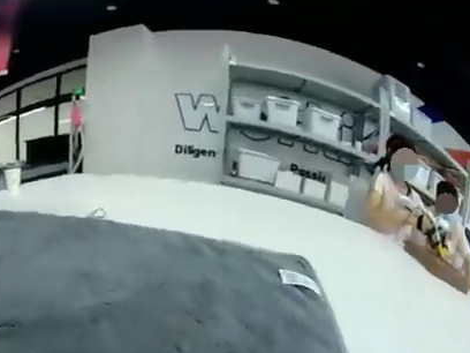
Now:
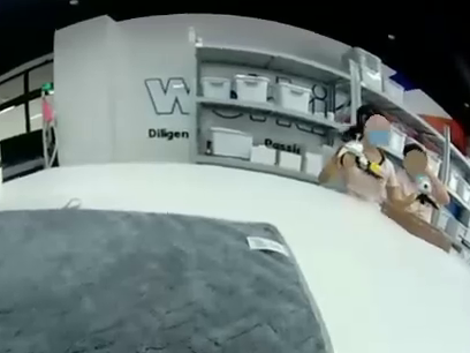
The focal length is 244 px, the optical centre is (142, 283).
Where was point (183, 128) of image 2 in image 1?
[210, 147]
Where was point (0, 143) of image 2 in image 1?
[27, 143]
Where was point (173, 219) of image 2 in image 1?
[202, 242]
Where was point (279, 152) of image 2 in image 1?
[304, 179]
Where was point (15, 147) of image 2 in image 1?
[41, 148]
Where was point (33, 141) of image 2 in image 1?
[60, 144]
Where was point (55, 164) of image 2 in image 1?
[79, 170]
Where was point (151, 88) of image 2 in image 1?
[181, 103]
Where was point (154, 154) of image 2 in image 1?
[179, 170]
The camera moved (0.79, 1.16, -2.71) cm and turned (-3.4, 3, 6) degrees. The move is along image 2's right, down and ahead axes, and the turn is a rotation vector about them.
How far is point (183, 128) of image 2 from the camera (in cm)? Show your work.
Same point in image 1: (210, 147)
Lens distortion: too large to triangulate
Depth by eye ≈ 226.1 cm
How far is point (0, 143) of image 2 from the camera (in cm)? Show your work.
Same point in image 1: (27, 143)
Lens distortion: too large to triangulate
Depth by eye ≈ 298.9 cm
